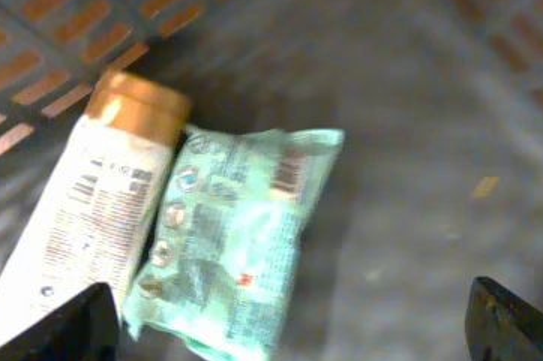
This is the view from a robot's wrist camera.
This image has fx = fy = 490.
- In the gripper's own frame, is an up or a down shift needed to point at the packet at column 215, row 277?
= down
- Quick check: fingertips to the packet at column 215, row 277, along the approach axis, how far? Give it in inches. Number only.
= 4
